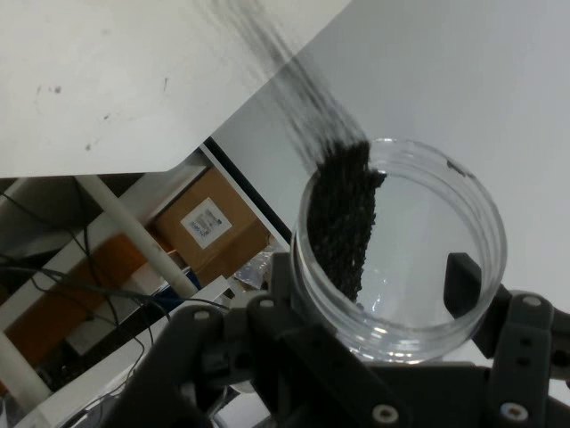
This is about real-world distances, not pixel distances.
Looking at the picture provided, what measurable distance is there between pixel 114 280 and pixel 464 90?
0.878 m

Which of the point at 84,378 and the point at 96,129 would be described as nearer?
the point at 96,129

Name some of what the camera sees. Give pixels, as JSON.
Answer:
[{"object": "granules", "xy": [343, 228]}]

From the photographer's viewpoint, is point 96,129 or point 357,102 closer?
point 96,129

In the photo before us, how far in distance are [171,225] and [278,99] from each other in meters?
0.476

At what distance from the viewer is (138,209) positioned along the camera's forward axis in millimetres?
1267

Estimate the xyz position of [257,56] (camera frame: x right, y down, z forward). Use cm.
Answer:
(-3.6, -19.8, 68.1)

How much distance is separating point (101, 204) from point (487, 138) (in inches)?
32.04

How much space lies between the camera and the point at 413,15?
40.22 inches

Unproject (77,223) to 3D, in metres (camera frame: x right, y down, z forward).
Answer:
(-0.608, 0.029, 1.583)

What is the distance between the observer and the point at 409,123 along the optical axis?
3.493 ft

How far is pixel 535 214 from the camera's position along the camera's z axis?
101.5 cm

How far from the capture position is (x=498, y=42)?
969 millimetres

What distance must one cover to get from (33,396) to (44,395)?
0.048 ft

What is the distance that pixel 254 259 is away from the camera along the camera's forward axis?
139.4 cm

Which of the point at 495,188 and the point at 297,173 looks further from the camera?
the point at 297,173

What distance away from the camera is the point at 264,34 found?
63.5 cm

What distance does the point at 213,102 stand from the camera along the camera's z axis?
70.4 centimetres
